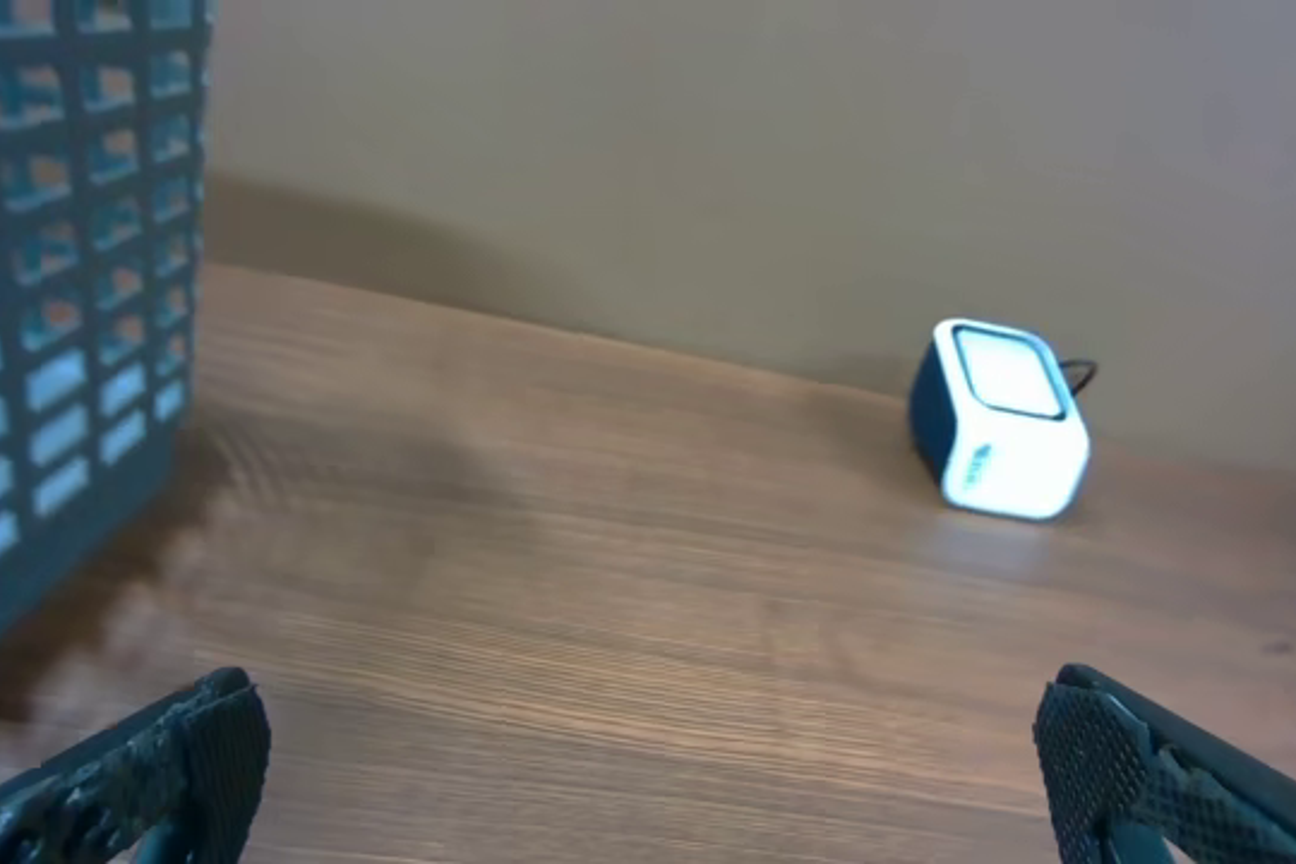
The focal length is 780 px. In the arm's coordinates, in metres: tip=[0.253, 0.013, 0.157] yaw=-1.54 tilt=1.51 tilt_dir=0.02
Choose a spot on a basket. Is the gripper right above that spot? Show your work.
Basket: at (44, 87)
Where the gripper would land: below the picture
Error right in the picture ≈ -0.182 m
Error up in the picture ≈ 0.172 m
Picture right, in the arm's axes = (cos(yaw), sin(yaw)) = (cos(-1.54), sin(-1.54)) = (0.031, -1.000)
Picture up, in the arm's axes = (-sin(yaw), cos(yaw)) = (1.000, 0.031)
Move = error right × picture right + error up × picture up = -0.182 × (0.031, -1.000) + 0.172 × (1.000, 0.031) = (0.166, 0.187) m
New position = tip + move = (0.253, 0.013) + (0.166, 0.187) = (0.419, 0.200) m
Distance to move = √(0.166² + 0.187²) = 0.250 m
Lined up (within 0.02 m)? 0.250 ≥ 0.02, so no
